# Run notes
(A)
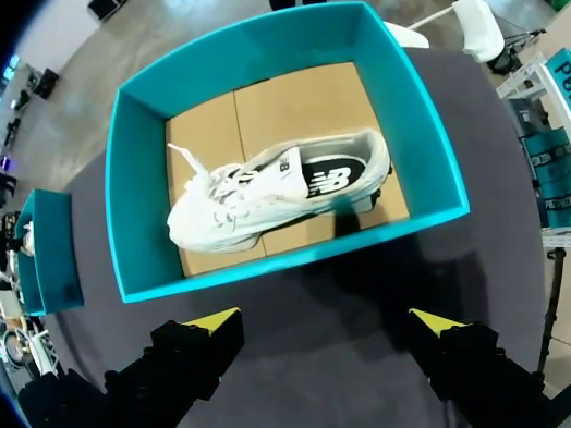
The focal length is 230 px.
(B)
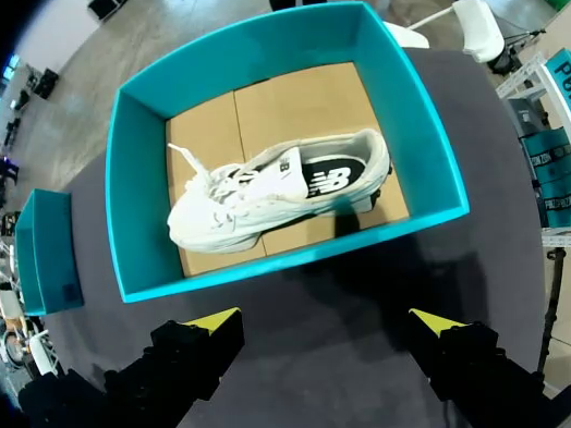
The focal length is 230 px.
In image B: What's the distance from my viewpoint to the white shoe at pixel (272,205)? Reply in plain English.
The estimated depth of the white shoe at pixel (272,205) from the camera is 209 mm.
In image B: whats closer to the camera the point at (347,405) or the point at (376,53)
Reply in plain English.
Looking at the point at (347,405) and the point at (376,53), the camera sits closer to the point at (376,53).
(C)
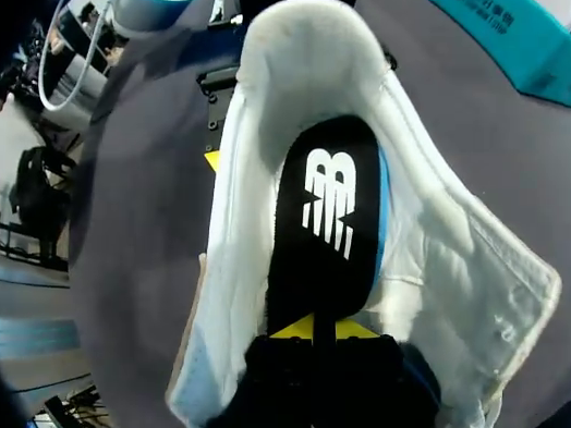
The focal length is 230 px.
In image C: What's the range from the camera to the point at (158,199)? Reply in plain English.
The image puts the point at (158,199) at a depth of 181 mm.
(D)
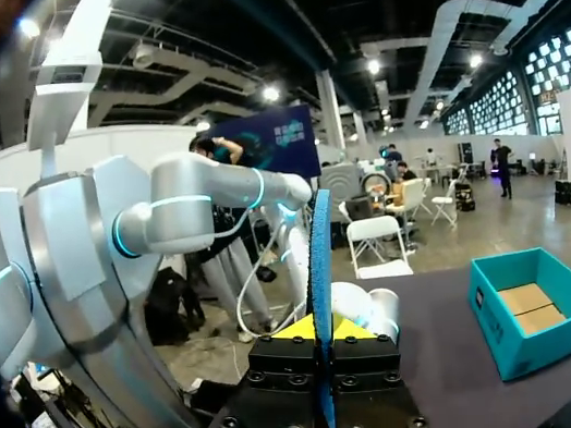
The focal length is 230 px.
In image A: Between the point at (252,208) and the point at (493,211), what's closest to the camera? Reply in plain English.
Of the point at (252,208) and the point at (493,211), the shallower in depth is the point at (252,208).
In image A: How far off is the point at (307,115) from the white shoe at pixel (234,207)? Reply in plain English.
The vector from the white shoe at pixel (234,207) to the point at (307,115) has a length of 193 mm.
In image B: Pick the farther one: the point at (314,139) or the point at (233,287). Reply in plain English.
Of the point at (314,139) and the point at (233,287), the one with the larger depth is the point at (233,287).
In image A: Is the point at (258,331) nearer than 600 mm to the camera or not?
yep
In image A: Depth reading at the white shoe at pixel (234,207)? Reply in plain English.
The camera is separated from the white shoe at pixel (234,207) by 225 mm.
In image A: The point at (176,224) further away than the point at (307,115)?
nope
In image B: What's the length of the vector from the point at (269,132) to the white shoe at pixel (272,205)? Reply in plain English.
Between the point at (269,132) and the white shoe at pixel (272,205), the distance is 171 mm.
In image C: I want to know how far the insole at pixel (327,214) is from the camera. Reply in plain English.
From the lens, the insole at pixel (327,214) is about 115 mm away.
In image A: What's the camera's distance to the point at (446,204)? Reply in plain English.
The point at (446,204) sits 183 mm from the camera.
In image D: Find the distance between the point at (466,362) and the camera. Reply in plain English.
Looking through the camera, the point at (466,362) is about 318 mm away.
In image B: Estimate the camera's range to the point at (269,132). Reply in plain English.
Relative to the camera, the point at (269,132) sits at a depth of 334 mm.
